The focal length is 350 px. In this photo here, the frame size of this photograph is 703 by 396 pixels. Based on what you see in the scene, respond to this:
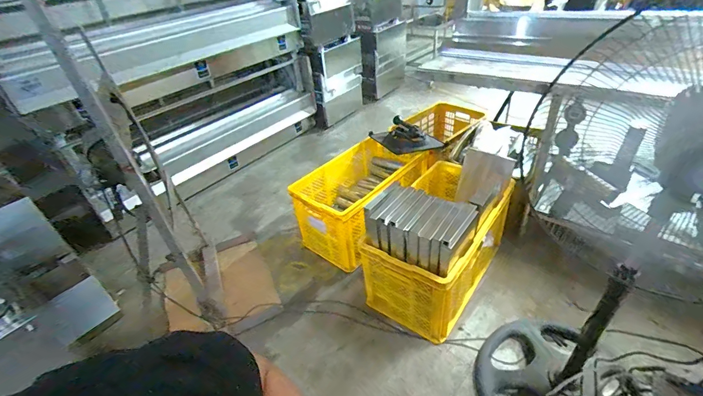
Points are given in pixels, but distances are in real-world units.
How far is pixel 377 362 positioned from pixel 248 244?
2.973 feet

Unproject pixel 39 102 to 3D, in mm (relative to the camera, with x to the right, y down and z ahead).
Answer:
(-1324, -403, 1482)

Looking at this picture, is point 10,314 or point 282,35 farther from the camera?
point 282,35

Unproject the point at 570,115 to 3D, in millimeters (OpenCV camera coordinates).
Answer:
(1116, -422, 1781)

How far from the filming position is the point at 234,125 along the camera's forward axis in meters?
2.394

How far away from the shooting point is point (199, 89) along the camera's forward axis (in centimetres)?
216.4

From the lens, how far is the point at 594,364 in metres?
1.029

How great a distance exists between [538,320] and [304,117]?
7.134 feet

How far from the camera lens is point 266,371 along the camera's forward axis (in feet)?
1.269

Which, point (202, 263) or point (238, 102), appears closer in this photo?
point (202, 263)

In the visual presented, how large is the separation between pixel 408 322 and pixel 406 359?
0.125m

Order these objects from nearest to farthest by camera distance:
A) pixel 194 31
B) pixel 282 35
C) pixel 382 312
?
pixel 382 312 → pixel 194 31 → pixel 282 35

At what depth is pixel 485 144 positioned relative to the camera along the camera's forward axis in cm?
178.8

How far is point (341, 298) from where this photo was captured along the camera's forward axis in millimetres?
1484

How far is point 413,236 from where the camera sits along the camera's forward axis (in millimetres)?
1087

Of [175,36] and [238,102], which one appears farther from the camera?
[238,102]

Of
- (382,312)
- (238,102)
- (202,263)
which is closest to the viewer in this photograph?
(382,312)

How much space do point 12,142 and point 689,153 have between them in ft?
10.074

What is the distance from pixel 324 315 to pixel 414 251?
20.73 inches

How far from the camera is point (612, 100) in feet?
5.387

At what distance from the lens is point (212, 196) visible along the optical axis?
2324mm

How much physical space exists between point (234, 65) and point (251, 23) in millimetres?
279

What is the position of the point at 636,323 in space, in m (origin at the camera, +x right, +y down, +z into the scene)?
(1.047, 0.461, 1.286)
